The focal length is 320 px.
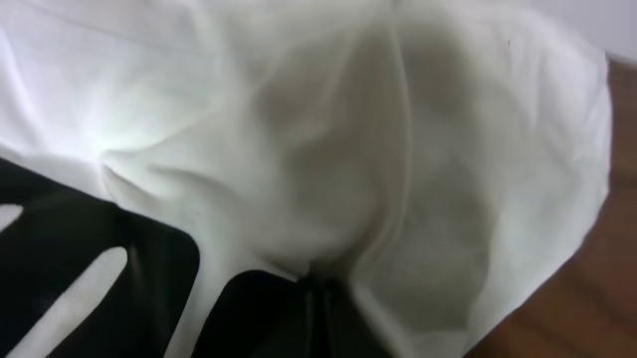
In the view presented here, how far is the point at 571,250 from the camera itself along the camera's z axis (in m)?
0.124

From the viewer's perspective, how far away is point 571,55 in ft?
0.513

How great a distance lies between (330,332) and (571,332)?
106 millimetres

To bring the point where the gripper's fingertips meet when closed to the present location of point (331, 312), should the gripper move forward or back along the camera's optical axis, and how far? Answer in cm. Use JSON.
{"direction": "back", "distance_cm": 2.5}

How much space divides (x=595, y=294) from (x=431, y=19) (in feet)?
0.449

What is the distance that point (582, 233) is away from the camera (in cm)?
12.6

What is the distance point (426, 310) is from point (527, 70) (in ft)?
0.418

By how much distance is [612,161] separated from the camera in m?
0.143

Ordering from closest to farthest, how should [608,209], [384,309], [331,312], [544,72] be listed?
[331,312] → [384,309] → [608,209] → [544,72]

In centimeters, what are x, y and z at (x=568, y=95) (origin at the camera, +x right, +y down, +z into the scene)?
(11.8, -4.0, 15.2)

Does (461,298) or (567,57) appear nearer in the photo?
(461,298)

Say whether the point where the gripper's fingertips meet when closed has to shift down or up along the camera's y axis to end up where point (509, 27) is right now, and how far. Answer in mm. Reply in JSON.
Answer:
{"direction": "up", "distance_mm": 110}

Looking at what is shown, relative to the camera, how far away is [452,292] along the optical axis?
0.110 m

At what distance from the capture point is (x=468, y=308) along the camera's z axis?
0.111 metres

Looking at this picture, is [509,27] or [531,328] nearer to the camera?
[531,328]

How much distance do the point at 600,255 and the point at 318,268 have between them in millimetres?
114

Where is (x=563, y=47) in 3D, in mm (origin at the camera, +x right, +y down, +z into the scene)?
(119, -65, 157)

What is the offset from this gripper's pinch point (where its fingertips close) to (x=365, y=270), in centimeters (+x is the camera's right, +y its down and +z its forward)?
(1.6, -0.3, 1.3)

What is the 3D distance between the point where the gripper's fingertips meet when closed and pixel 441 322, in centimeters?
4.6

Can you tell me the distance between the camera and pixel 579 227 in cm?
12.6

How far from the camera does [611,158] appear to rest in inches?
5.64

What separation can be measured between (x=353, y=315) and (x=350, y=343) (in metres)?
0.011

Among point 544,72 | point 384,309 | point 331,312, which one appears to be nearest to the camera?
point 331,312

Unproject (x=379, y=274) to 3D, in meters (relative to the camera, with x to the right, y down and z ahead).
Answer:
(0.020, 0.032, 0.108)

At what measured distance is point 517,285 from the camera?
11.6 cm

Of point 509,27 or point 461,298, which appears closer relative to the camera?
point 461,298

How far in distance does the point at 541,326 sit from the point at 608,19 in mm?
155
